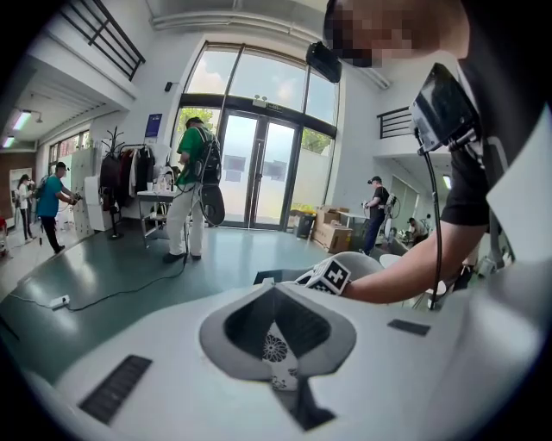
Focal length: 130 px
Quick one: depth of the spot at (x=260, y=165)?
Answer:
around 98.4in
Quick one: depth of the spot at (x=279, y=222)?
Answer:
around 116.3in
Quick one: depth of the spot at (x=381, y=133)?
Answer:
around 100.7in
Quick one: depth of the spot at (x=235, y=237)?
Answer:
around 89.2in
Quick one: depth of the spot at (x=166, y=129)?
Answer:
around 63.6in
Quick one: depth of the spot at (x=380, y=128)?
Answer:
around 99.9in
